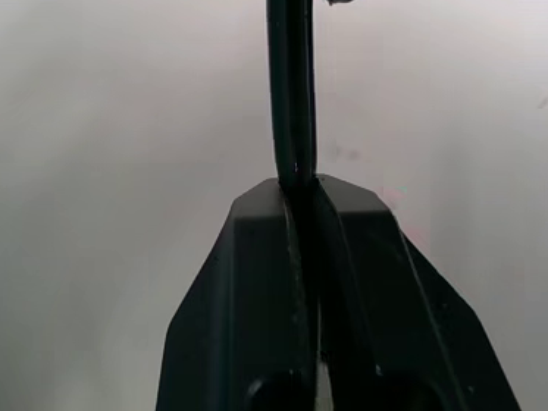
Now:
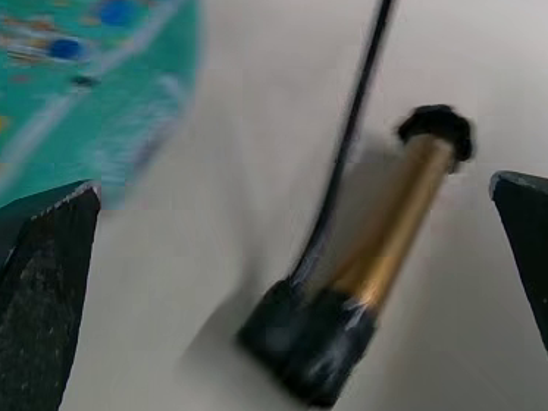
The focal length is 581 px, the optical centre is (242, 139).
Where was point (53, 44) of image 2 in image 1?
out of view
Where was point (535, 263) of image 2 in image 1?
on the gripper
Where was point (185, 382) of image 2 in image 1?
out of view
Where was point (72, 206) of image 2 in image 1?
on the gripper
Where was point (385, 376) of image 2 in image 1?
out of view
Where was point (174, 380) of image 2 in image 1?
out of view
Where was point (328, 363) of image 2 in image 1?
out of view
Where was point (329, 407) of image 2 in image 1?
out of view
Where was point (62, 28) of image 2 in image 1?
out of view
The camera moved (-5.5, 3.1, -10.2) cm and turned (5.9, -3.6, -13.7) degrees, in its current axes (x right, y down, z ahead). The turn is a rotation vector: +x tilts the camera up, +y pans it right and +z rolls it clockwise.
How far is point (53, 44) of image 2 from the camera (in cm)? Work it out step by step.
Same point in image 1: out of view, so can't triangulate
Estimated depth ≈ 20.8 cm
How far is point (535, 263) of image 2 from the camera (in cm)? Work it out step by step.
Same point in image 1: it moves with the camera, so can't triangulate
Estimated depth ≈ 8.9 cm
